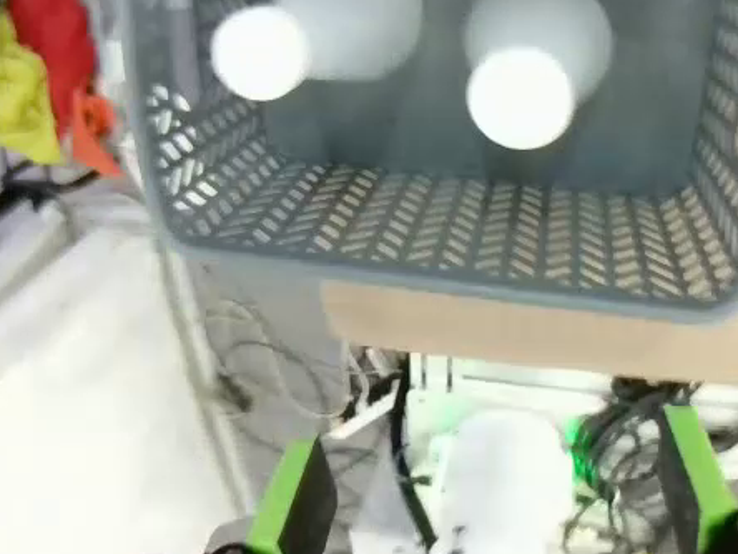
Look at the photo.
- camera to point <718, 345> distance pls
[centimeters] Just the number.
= 39.7
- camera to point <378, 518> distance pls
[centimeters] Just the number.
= 126.7
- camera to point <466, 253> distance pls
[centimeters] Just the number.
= 30.2
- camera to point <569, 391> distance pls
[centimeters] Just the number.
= 63.0
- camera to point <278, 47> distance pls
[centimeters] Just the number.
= 23.0
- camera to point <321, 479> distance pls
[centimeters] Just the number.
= 13.2
